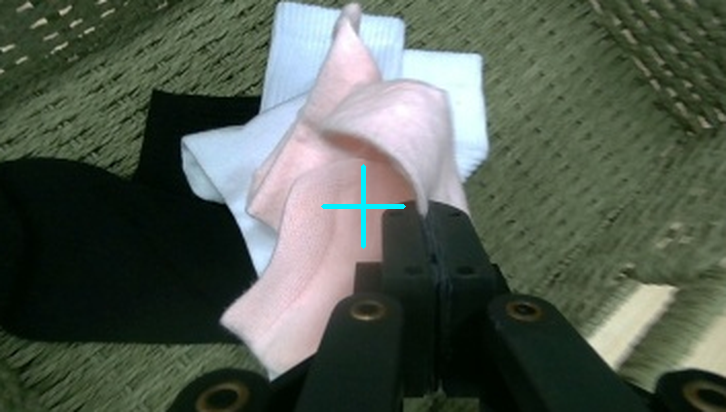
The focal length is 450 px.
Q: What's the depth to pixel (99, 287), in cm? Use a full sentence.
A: Pixel (99, 287) lies at roughly 19.9 cm from the camera.
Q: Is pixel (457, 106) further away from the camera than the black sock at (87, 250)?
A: Yep.
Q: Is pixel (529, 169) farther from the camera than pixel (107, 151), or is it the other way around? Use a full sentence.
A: For pixel (529, 169) versus pixel (107, 151), the deeper object is pixel (529, 169).
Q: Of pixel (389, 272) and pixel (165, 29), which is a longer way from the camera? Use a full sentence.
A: Of pixel (389, 272) and pixel (165, 29), the one farther from the camera is pixel (165, 29).
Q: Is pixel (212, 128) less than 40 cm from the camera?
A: Yep.
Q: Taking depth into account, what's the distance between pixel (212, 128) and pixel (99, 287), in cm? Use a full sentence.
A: From pixel (212, 128) to pixel (99, 287) it is 8.8 cm.
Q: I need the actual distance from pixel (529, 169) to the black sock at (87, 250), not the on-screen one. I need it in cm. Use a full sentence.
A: From pixel (529, 169) to the black sock at (87, 250) it is 23.2 cm.
